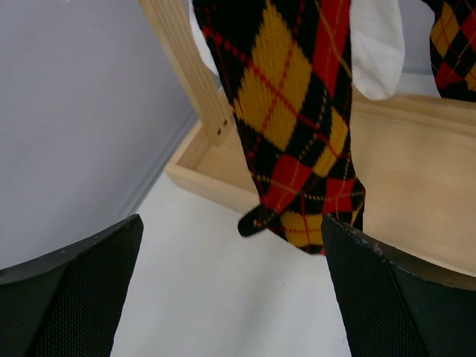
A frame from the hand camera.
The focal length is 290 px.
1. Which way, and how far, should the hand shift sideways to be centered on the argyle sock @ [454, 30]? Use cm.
right 24.6 centimeters
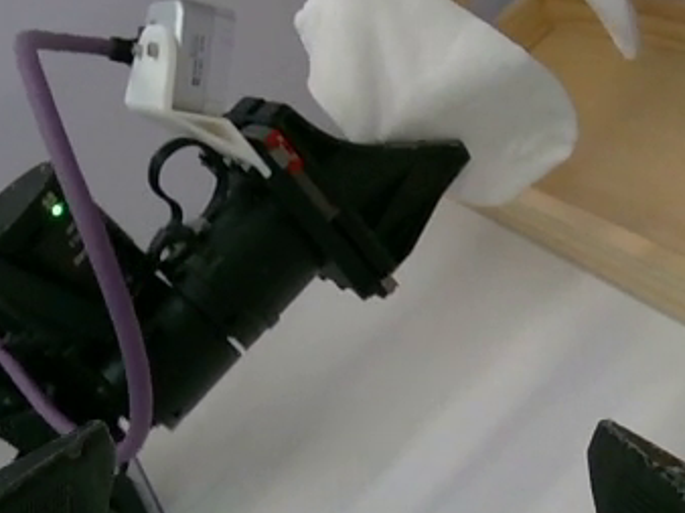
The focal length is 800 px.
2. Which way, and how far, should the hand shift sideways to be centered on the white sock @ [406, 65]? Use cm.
right 2.3 centimeters
